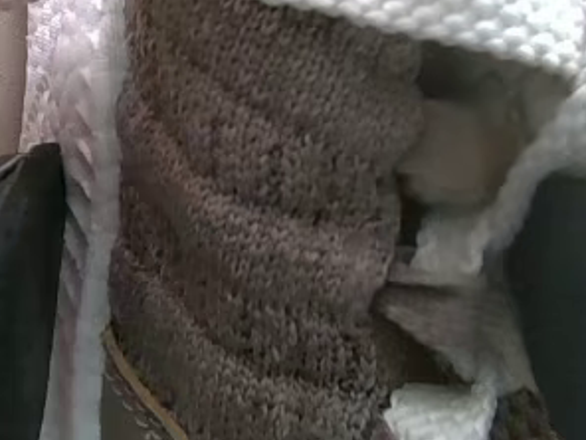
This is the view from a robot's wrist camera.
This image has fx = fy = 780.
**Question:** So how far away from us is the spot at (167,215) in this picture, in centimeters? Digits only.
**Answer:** 8.7

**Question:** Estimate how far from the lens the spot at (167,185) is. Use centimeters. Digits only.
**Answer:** 8.5

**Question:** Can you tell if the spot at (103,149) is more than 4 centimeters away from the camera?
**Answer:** Yes

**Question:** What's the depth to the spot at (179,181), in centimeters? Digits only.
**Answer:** 8.4

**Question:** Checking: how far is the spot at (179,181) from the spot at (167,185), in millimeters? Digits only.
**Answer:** 2

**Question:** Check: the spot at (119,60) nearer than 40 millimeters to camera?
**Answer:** No

